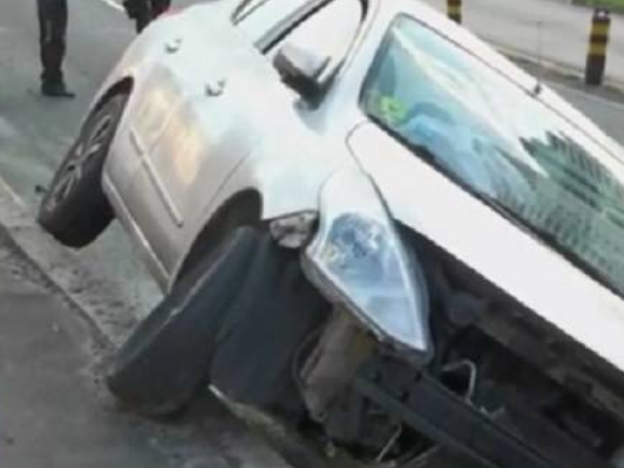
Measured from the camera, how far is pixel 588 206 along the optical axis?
19.6 ft

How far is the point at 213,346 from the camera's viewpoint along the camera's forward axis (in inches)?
229

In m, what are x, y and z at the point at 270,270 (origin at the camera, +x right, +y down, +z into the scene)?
(-0.13, 0.11, 5.58)

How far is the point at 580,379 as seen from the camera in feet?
17.1

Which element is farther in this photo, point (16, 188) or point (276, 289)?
point (16, 188)

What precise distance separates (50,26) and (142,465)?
1007cm

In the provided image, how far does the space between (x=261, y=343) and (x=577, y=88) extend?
14105mm

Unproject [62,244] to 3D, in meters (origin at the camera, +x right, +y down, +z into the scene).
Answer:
(-1.20, 0.05, 8.61)

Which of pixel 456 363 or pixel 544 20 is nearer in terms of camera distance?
pixel 456 363

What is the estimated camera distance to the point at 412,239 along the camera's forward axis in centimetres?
529

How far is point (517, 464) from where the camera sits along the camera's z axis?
5.10 metres

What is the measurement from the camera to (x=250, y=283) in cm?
559

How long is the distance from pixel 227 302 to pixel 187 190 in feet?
3.29

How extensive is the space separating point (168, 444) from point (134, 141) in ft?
5.88

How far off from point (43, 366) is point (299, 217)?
1797mm

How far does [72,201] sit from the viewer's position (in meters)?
8.23

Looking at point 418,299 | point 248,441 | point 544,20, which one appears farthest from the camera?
point 544,20

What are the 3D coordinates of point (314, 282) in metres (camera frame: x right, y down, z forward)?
(0.01, 0.14, 5.22)

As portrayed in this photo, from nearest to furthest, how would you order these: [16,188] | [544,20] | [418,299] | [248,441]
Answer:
[418,299], [248,441], [16,188], [544,20]

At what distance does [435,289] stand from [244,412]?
1747 mm

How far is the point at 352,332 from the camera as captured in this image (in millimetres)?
5368

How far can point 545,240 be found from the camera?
5.58 meters

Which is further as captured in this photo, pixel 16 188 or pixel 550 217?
pixel 16 188
